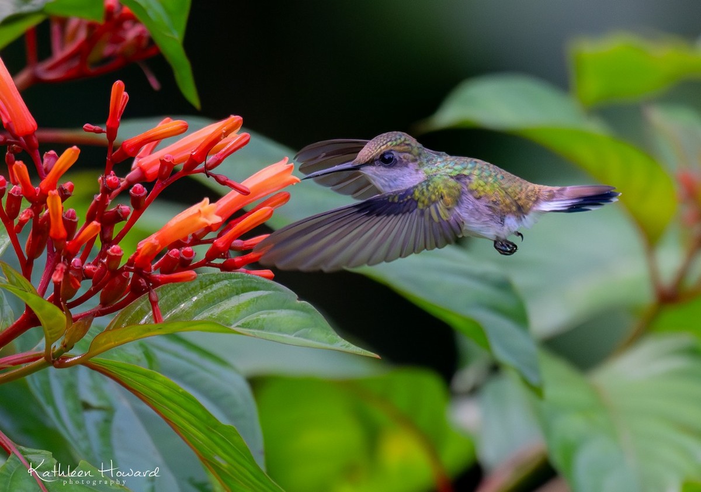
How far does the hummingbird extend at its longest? 11.3 cm
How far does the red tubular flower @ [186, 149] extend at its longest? 3.2 cm
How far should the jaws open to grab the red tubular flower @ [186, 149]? 0.5 cm
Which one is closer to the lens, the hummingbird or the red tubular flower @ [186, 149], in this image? the red tubular flower
